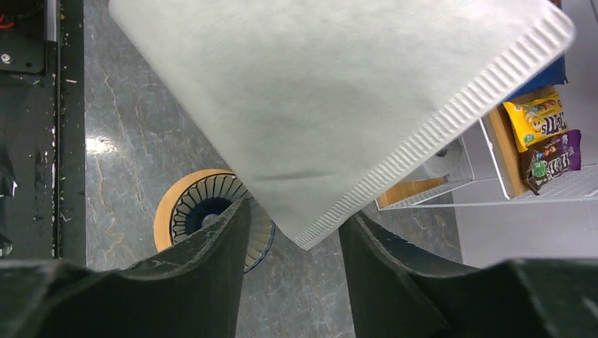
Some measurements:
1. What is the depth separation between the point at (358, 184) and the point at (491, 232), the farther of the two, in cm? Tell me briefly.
by 51.5 cm
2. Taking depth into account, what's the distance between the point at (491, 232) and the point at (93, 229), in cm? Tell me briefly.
Roughly 71.2 cm in a straight line.
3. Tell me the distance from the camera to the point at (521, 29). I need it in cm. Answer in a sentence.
The depth is 7.7 cm.
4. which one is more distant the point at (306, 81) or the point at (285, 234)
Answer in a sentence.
It's the point at (285, 234).
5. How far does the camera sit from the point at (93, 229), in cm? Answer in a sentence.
I'd estimate 39.6 cm.
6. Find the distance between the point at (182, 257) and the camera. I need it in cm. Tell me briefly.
Close to 8.0 cm.
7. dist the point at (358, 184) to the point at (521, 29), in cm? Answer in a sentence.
I'd say 6.5 cm.
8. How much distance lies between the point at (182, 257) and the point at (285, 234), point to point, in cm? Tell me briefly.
About 6.1 cm, straight-line.
